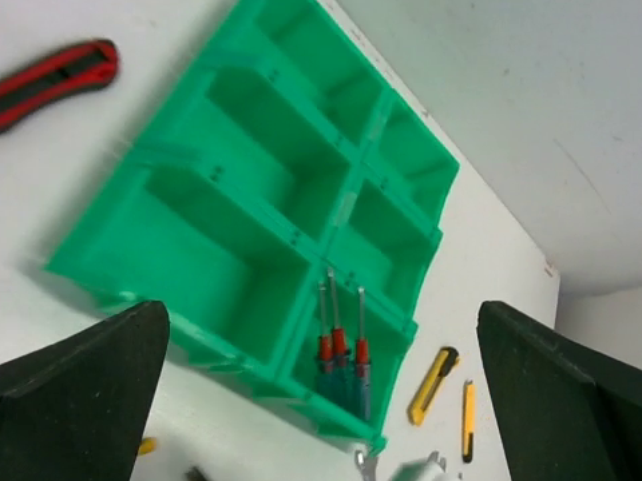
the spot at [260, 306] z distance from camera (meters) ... 0.47
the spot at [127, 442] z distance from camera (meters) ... 0.12
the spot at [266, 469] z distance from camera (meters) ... 0.47
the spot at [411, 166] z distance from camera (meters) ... 0.67
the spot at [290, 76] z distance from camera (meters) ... 0.59
